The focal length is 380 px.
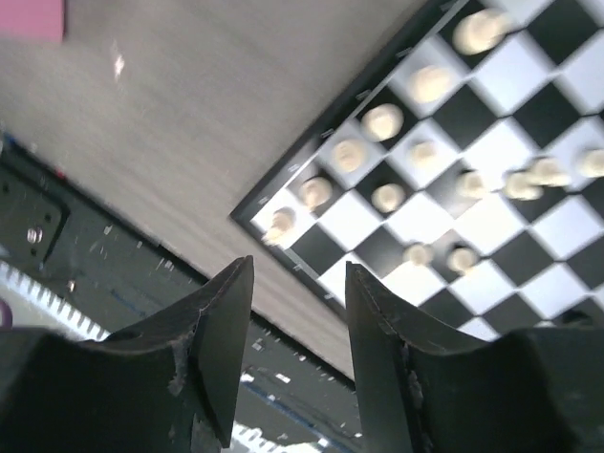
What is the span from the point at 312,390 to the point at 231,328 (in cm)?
25.1

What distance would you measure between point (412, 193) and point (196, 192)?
157 mm

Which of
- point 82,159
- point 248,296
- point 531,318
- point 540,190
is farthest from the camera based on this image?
point 82,159

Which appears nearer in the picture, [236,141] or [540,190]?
[540,190]

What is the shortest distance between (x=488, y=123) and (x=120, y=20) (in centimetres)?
24.5

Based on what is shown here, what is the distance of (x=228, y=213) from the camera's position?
284mm

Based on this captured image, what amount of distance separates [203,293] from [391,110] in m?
0.165

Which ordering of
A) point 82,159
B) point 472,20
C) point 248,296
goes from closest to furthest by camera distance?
point 248,296 → point 472,20 → point 82,159

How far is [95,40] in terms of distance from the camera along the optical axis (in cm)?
25.6

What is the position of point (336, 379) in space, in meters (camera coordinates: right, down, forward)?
(0.030, 0.133, 0.323)

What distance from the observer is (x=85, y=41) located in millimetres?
258

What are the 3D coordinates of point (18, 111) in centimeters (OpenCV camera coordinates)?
(-21.8, -8.8, 28.5)

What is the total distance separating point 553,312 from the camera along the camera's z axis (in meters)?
0.249

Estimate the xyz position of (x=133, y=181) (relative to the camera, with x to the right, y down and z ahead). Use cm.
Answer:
(-13.1, -3.5, 28.9)

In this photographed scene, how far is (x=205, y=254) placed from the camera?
300mm

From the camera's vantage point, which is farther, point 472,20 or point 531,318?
point 531,318

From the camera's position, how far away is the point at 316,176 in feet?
0.804

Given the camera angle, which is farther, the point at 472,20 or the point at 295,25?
the point at 295,25

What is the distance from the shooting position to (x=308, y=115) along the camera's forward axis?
24.8 centimetres

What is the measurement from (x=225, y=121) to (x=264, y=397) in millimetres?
243

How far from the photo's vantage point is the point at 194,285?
1.025 ft

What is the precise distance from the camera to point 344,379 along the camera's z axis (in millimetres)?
323

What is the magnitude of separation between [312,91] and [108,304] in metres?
0.256
